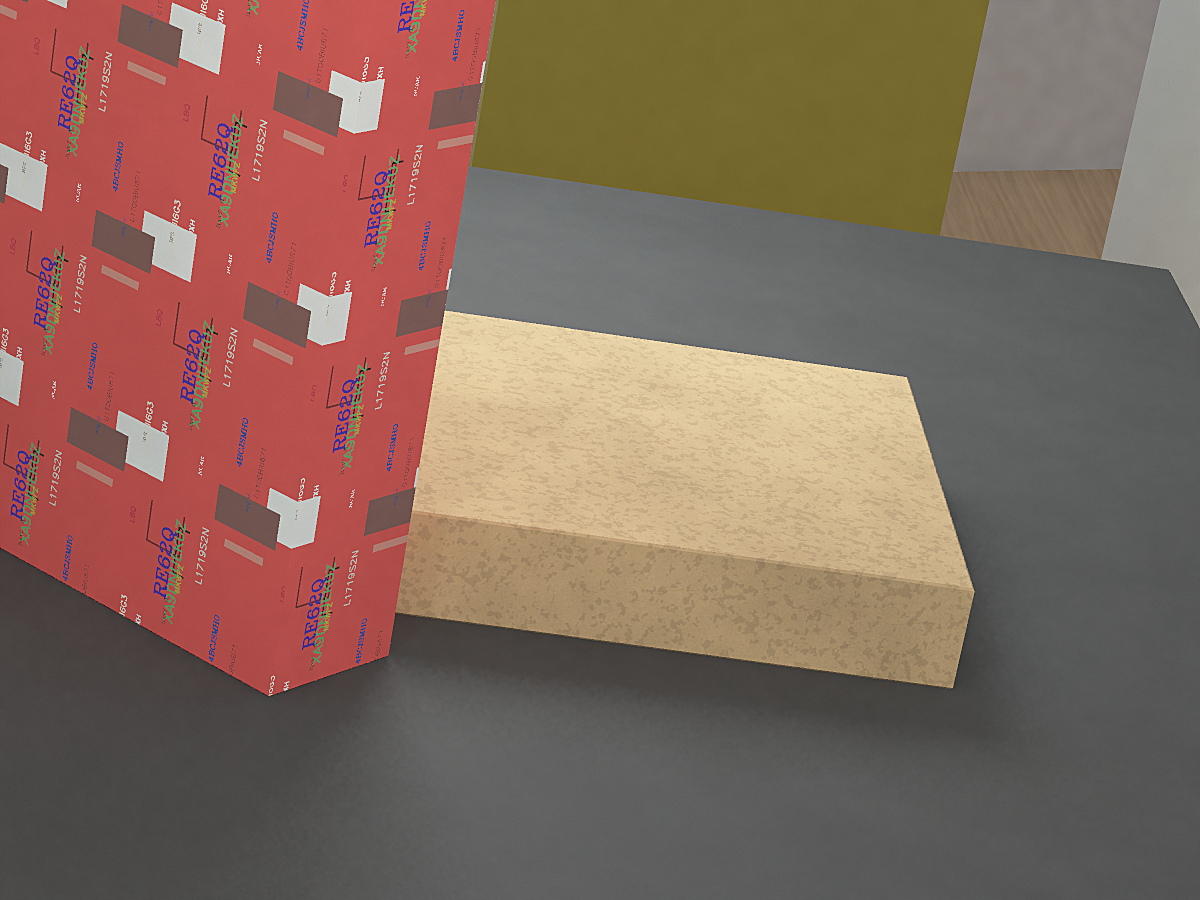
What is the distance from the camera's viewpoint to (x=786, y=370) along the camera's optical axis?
142.6 cm

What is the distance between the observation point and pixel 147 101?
1.172 m

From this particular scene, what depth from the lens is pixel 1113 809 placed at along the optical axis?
1.216m

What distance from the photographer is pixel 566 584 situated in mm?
1259

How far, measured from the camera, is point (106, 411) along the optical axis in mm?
1210

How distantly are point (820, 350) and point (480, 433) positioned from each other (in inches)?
10.98

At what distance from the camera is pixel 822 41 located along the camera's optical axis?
130.71 inches

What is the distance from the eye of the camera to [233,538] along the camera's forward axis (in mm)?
1185

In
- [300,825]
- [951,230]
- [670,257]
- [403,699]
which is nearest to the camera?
[300,825]

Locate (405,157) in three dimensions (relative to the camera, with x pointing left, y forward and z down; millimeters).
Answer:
(57, 1143, -86)

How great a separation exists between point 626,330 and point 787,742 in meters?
0.357

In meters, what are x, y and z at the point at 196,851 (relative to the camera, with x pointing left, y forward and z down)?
(0.114, 1.092, 0.113)

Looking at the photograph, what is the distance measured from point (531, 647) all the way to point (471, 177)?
1.562 feet

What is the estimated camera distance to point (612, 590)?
126.0 centimetres

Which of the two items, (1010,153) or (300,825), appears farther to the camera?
(1010,153)

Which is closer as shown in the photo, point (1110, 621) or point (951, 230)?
point (1110, 621)

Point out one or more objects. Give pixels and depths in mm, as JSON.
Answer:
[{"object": "box", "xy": [683, 504], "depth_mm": 1290}]

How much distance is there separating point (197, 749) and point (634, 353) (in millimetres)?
322
